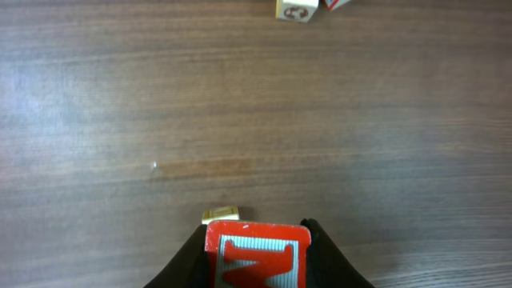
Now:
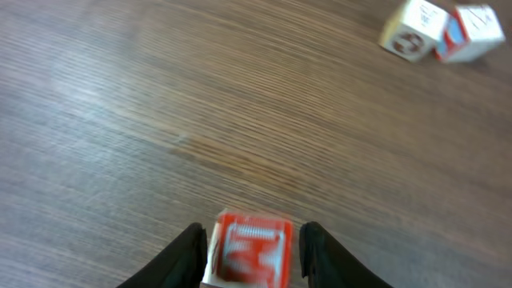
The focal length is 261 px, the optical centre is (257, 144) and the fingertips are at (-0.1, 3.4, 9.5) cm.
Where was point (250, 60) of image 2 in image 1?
[174, 82]
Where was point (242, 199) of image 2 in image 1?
[214, 191]
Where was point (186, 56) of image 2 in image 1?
[122, 100]
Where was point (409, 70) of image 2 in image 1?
[307, 29]
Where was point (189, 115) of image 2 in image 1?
[148, 149]
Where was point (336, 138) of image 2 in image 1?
[265, 117]
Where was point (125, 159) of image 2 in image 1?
[121, 200]
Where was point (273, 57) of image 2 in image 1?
[191, 70]
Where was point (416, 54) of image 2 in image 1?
[306, 17]
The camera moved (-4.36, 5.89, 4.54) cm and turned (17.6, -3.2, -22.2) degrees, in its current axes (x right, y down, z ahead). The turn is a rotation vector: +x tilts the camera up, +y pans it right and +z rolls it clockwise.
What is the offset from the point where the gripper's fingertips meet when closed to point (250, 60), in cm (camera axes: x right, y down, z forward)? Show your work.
In image 1: (174, 82)
Lens distortion: small
With the camera's turn undone = (174, 82) rotated by (-17.6, 3.2, 22.2) degrees = (205, 139)
Disparity in y = 139 - 60 = 79 px
Pixels from centre = 139 - 144 = -5 px
Depth = (focal length * move down - pixels from centre * move ahead) / disparity = (261 * 5.89 - (-5) * 4.54) / 79 = (1537.29 - (-22.7)) / 79 = 1559.99 / 79 = 19.7 cm
Right of the camera = (x - centre x) * depth / focal length = (250 - 257) * 19.7 / 261 = -0.5 cm
Down from the camera = (y - centre y) * depth / focal length = (60 - 144) * 19.7 / 261 = -6.3 cm
From the fingertips = (right, down, depth) - fingertips = (-0.5, -6.3, 19.7) - (-0.1, 3.4, 9.5) = (-0.4, -9.7, 10.2) cm
Between the fingers? no
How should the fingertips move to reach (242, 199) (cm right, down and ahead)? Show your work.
In image 1: (214, 191)
Lens distortion: small
With the camera's turn undone = (214, 191) rotated by (-17.6, 3.2, 22.2) degrees = (193, 259)
Disparity in y = 259 - 199 = 60 px
Pixels from centre = 259 - 144 = 115 px
Depth = (focal length * move down - pixels from centre * move ahead) / disparity = (261 * 5.89 - 115 * 4.54) / 60 = (1537.29 - 522.1) / 60 = 1015.19 / 60 = 16.9 cm
Right of the camera = (x - centre x) * depth / focal length = (242 - 257) * 16.9 / 261 = -1.0 cm
Down from the camera = (y - centre y) * depth / focal length = (199 - 144) * 16.9 / 261 = 3.6 cm
From the fingertips = (right, down, depth) - fingertips = (-1.0, 3.6, 16.9) - (-0.1, 3.4, 9.5) = (-0.9, 0.2, 7.4) cm
Between the fingers? no
